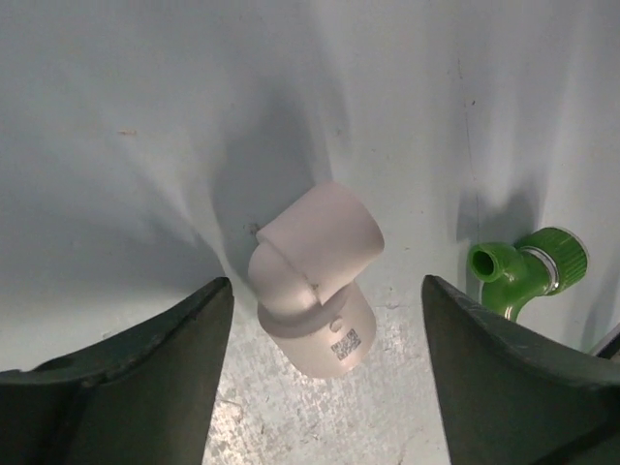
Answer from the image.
> If a function returns true when its first argument is nearer the camera, does `check(the green faucet, the white elbow fitting)` return true?
No
> If the image were spun a whole turn in its own plane, would the white elbow fitting lie to the right or left of the green faucet?
Left
> Which of the two gets the larger horizontal pixel coordinate, the green faucet or the white elbow fitting?
The green faucet
> Would an on-camera flash light the white elbow fitting less strongly than the green faucet?
No
